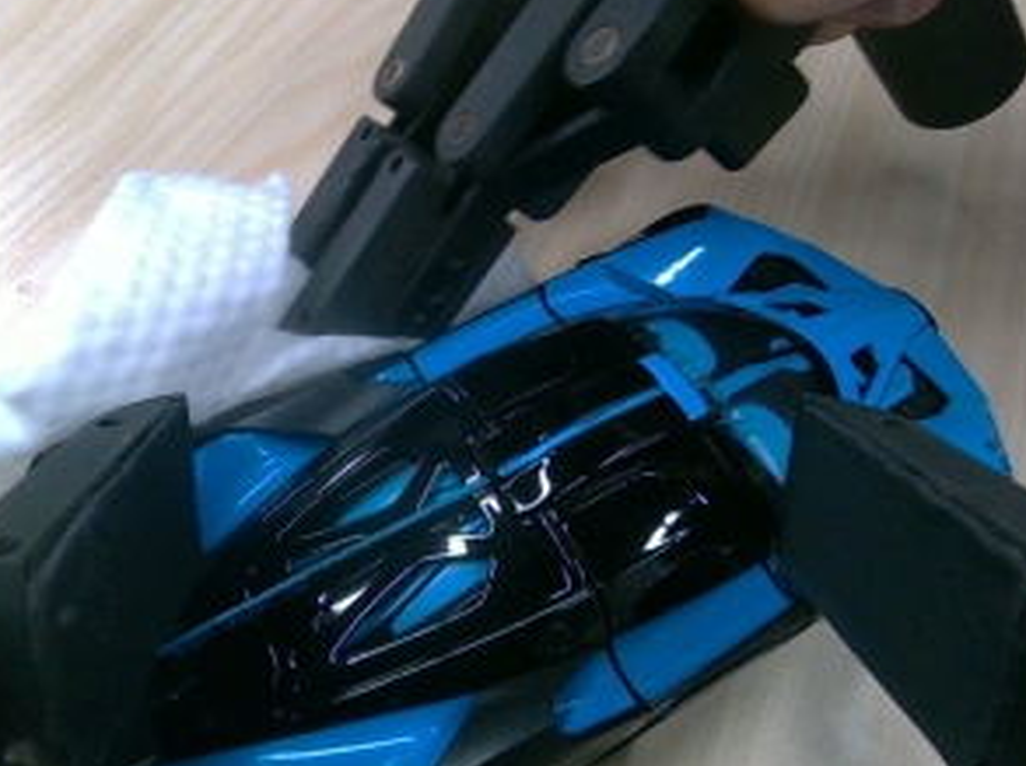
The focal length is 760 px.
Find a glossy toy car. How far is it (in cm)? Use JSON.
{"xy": [491, 505], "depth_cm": 9.5}
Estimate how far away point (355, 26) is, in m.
0.21
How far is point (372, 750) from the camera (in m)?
0.09
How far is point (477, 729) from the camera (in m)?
0.09
